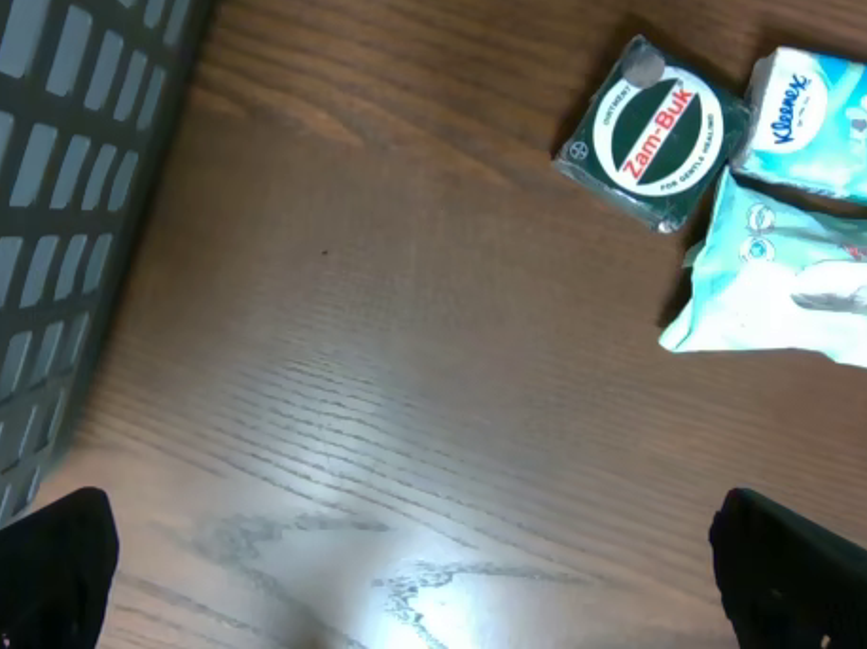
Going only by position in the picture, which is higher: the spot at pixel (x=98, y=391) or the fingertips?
In the picture, the spot at pixel (x=98, y=391) appears higher than the fingertips.
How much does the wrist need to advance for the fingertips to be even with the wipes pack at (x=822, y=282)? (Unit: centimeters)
Roughly 17 cm ahead of the tips.
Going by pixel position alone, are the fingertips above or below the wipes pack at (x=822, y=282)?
The fingertips appear below the wipes pack at (x=822, y=282) in the photo.
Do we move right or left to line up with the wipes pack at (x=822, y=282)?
Right, that's it.
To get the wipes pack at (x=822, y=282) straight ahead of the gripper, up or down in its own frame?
It's down.
